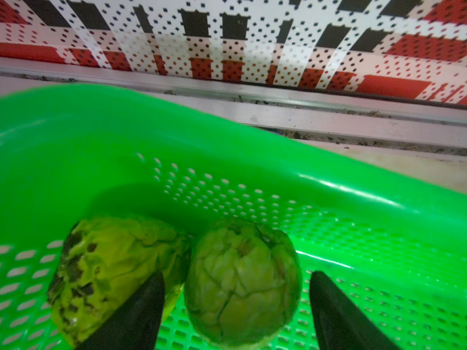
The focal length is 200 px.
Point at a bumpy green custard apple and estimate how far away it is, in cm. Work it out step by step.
Location: (244, 281)
Endpoints: (188, 274), (299, 298)
Apparent size = √((299 − 188)² + (298 − 274)²) = 114 px
True size ≈ 5.4 cm
Depth = focal length × true size ÷ apparent size = 200 × 5.4 ÷ 114 = 9.5 cm
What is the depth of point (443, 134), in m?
0.20
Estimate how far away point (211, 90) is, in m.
0.20
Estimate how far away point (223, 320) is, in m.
0.09
